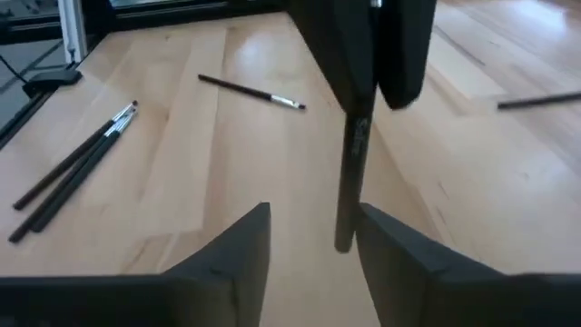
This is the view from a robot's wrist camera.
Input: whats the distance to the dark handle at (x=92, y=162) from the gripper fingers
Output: Distance from the fingertips to the dark handle at (x=92, y=162): 21.7 cm.
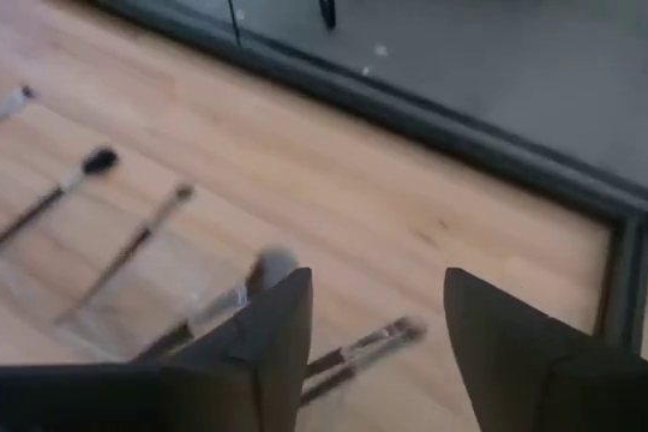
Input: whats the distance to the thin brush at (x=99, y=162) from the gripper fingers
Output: Distance from the fingertips to the thin brush at (x=99, y=162): 30.8 cm.
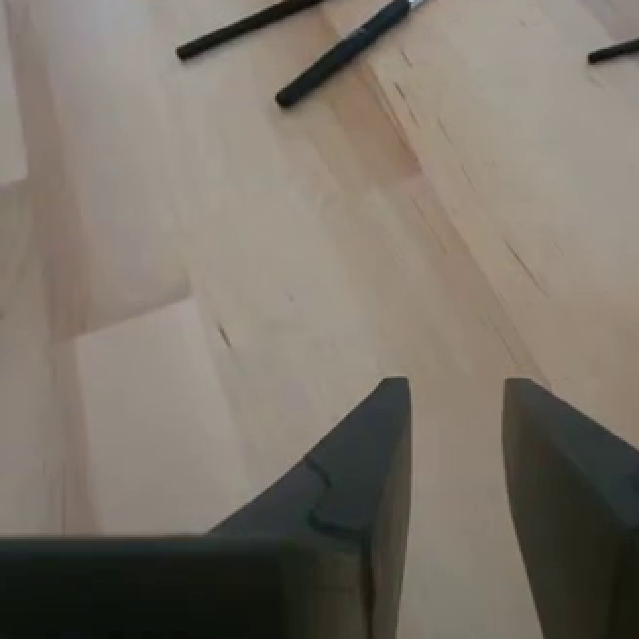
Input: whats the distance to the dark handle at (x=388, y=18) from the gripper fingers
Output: Distance from the fingertips to the dark handle at (x=388, y=18): 22.8 cm.
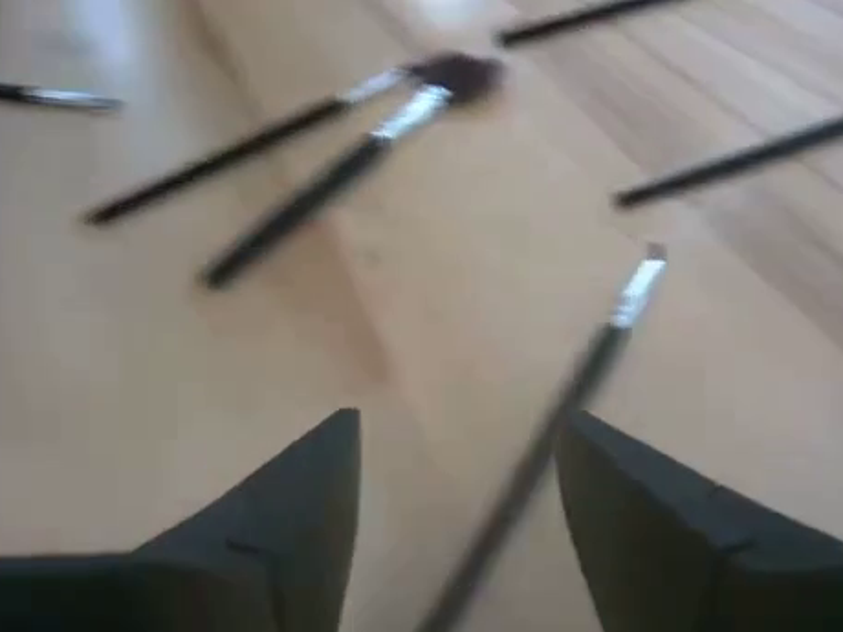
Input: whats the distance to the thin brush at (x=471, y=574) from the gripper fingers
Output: Distance from the fingertips to the thin brush at (x=471, y=574): 3.7 cm.
